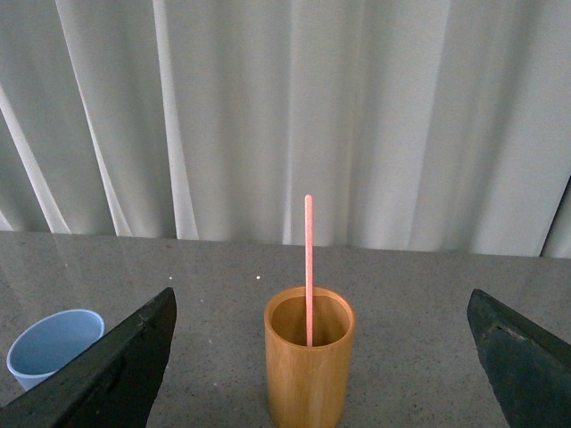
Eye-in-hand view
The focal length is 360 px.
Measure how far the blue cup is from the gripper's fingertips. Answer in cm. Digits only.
36.2
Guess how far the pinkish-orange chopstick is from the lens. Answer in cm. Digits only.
34.2
